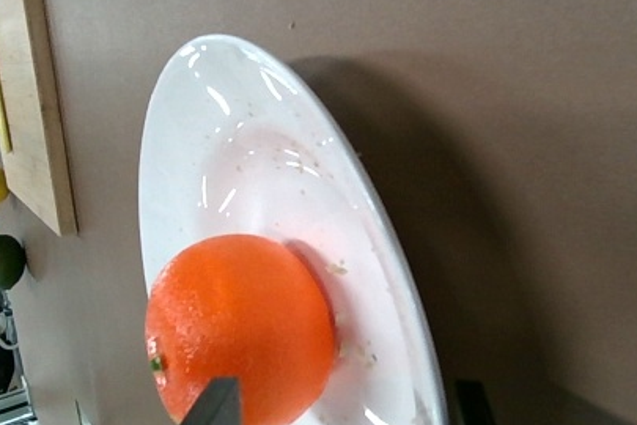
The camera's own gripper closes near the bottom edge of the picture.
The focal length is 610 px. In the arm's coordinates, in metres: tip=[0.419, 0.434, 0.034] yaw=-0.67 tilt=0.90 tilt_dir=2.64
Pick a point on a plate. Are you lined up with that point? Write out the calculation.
Plate: pixel (246, 155)
Where the gripper would land, going straight down: (457, 359)
Offset right in the picture ~ -0.094 m
Offset up in the picture ~ 0.054 m
Picture right, in the arm's axes = (cos(yaw), sin(yaw)) = (cos(-0.67), sin(-0.67)) = (0.784, -0.621)
Picture up, in the arm's axes = (-sin(yaw), cos(yaw)) = (0.621, 0.784)
Move = offset right * picture right + offset up * picture up = -0.094 * (0.784, -0.621) + 0.054 * (0.621, 0.784) = (-0.040, 0.101) m
Goal = tip + move = (0.419, 0.434) + (-0.040, 0.101) = (0.379, 0.535) m
Length of the move = sqrt((-0.040)**2 + 0.101**2) = 0.109 m
Lined up (within 0.02 m)? 0.109 >= 0.02, so no
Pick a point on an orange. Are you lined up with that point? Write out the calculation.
Orange: pixel (238, 309)
Where the gripper would land, going straight down: (457, 359)
Offset right in the picture ~ -0.053 m
Offset up in the picture ~ 0.013 m
Picture right, in the arm's axes = (cos(yaw), sin(yaw)) = (cos(-0.67), sin(-0.67)) = (0.784, -0.621)
Picture up, in the arm's axes = (-sin(yaw), cos(yaw)) = (0.621, 0.784)
Move = offset right * picture right + offset up * picture up = -0.053 * (0.784, -0.621) + 0.013 * (0.621, 0.784) = (-0.033, 0.043) m
Goal = tip + move = (0.419, 0.434) + (-0.033, 0.043) = (0.386, 0.477) m
Length of the move = sqrt((-0.033)**2 + 0.043**2) = 0.054 m
Lined up (within 0.02 m)? 0.054 >= 0.02, so no
